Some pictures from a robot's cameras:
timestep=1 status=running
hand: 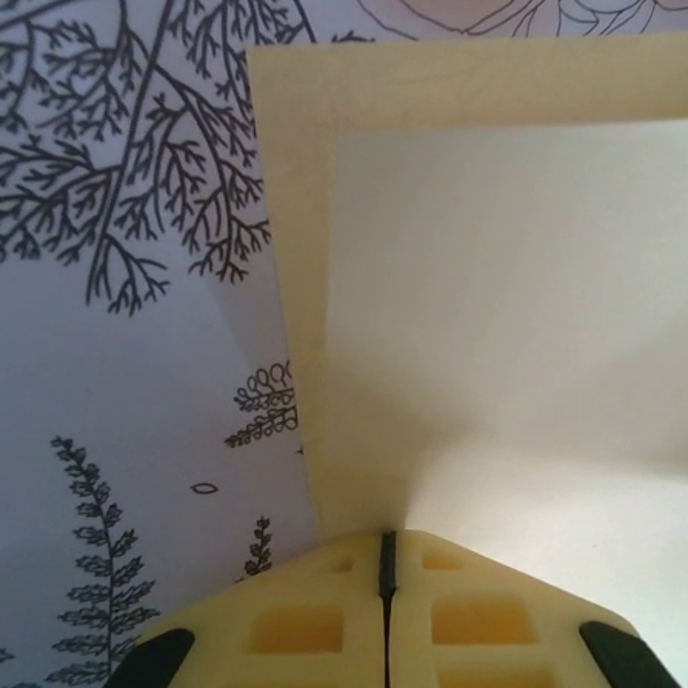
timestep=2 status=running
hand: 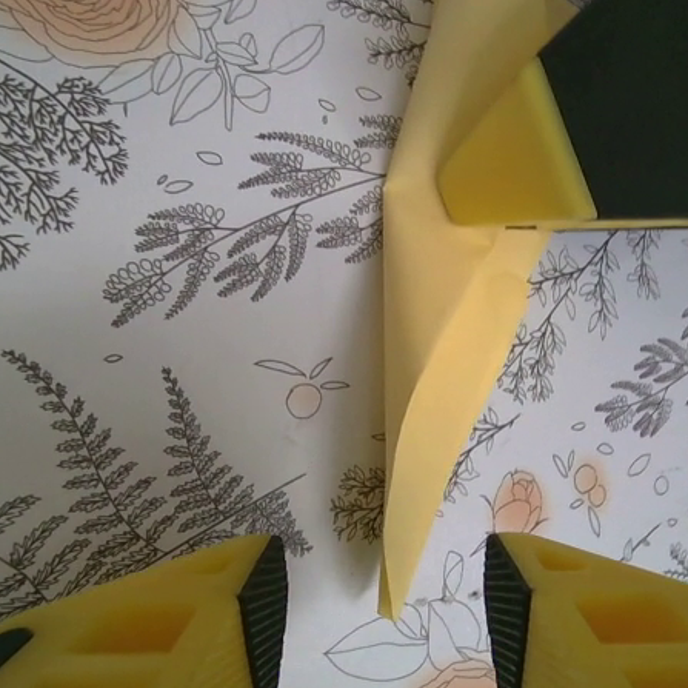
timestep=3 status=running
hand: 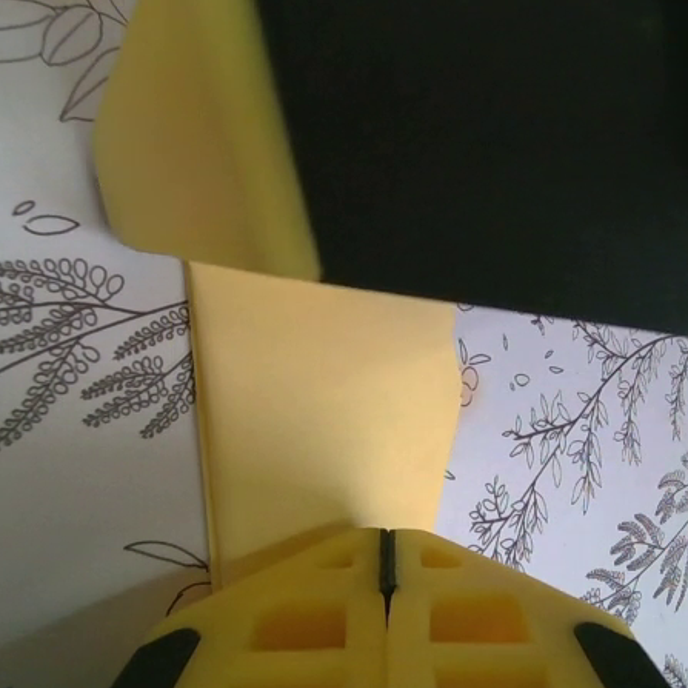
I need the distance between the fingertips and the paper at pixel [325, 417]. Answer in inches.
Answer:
That's about 1.0 inches.
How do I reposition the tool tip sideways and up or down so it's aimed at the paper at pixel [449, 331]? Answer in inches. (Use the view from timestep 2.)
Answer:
Translate 0.6 inches right and 0.4 inches up.
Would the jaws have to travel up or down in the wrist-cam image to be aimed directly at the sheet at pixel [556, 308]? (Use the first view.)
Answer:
Should be up.
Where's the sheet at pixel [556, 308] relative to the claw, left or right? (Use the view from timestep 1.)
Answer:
Right!
